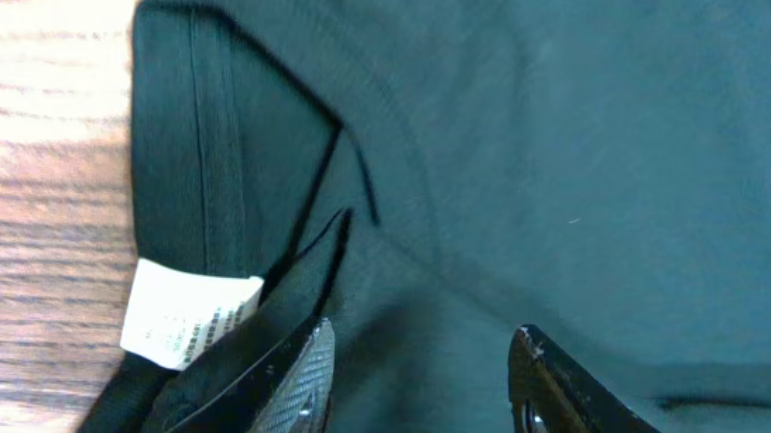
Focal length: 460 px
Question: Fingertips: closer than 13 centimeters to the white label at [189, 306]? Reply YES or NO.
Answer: YES.

